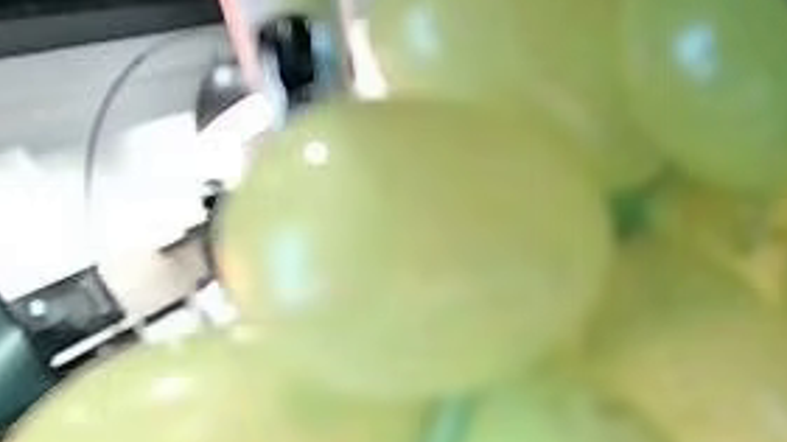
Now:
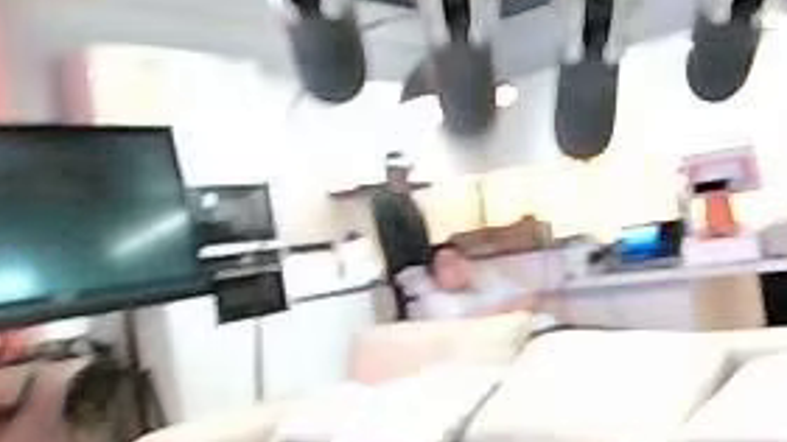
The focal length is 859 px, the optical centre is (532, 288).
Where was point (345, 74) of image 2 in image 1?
moved
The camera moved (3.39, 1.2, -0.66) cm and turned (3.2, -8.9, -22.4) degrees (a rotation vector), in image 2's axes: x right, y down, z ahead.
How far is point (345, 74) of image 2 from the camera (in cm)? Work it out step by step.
In image 1: it moved, so can't triangulate
Depth by eye ~ 14.6 cm
